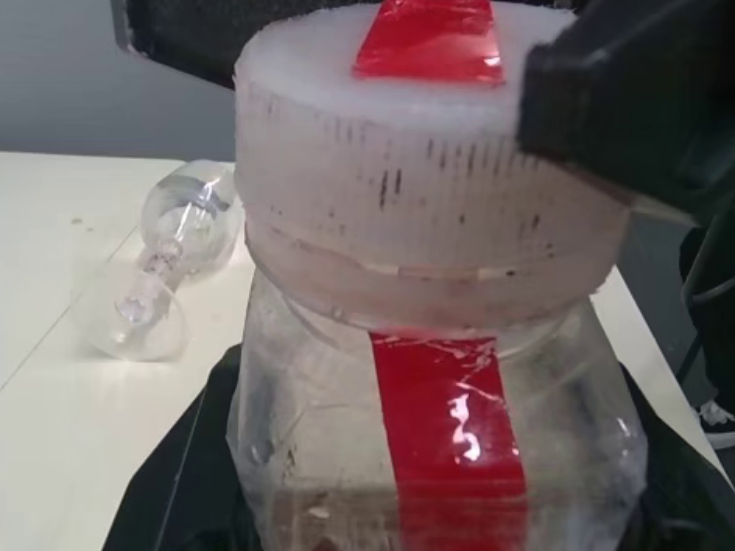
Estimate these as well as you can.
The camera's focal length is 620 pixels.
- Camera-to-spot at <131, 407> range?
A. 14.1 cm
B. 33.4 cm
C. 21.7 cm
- B
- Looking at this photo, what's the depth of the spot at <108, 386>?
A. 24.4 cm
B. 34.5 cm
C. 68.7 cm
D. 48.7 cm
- B
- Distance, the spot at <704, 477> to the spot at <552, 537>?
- 1.8 cm
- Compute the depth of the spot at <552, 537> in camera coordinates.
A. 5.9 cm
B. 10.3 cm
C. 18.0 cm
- A
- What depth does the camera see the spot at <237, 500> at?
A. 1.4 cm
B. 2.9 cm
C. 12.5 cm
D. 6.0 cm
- D
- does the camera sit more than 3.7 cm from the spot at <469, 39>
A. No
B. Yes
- B
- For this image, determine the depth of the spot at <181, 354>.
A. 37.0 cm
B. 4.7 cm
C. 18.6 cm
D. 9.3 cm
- A
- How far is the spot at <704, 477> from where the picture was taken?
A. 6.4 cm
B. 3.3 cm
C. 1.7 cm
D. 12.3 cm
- A
